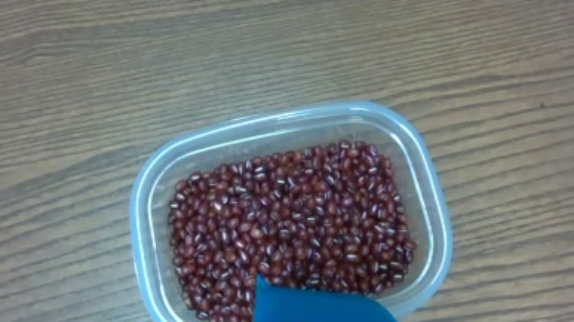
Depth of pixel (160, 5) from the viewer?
35.8 centimeters

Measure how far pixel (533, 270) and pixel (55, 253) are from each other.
31.2 centimeters

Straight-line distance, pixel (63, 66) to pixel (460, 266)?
30.8 centimeters

